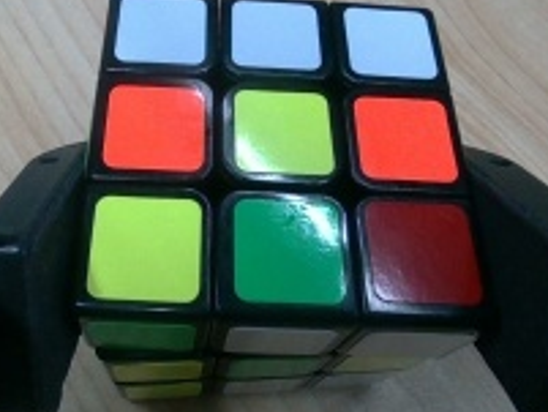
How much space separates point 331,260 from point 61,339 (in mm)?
35

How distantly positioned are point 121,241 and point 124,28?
0.03m

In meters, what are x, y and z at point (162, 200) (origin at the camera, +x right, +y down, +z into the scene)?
(-0.014, -0.001, 0.073)

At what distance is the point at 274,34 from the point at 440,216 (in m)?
0.03

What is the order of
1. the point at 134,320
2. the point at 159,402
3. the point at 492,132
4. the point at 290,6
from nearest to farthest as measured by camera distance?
the point at 134,320
the point at 290,6
the point at 159,402
the point at 492,132

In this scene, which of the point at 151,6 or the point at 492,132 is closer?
the point at 151,6

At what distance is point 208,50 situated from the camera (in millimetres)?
83

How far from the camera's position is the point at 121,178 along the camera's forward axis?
73 mm

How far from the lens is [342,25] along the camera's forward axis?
88 mm

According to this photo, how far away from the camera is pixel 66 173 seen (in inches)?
3.03

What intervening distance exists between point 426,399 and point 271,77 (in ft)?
0.28

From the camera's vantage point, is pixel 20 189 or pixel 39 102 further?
pixel 39 102

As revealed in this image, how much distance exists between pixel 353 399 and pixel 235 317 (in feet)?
0.24

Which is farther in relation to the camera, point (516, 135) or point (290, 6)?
point (516, 135)

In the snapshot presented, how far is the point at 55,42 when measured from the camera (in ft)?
0.50

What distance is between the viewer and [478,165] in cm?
8.5

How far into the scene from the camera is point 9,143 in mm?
139

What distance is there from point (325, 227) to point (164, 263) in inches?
0.79

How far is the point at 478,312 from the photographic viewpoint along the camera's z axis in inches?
2.93

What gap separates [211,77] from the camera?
3.21 inches

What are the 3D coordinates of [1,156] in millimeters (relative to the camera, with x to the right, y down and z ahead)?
(-66, -12, 137)

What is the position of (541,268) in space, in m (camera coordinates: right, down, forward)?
(0.029, 0.007, 0.069)

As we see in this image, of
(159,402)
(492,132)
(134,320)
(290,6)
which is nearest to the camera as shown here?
(134,320)
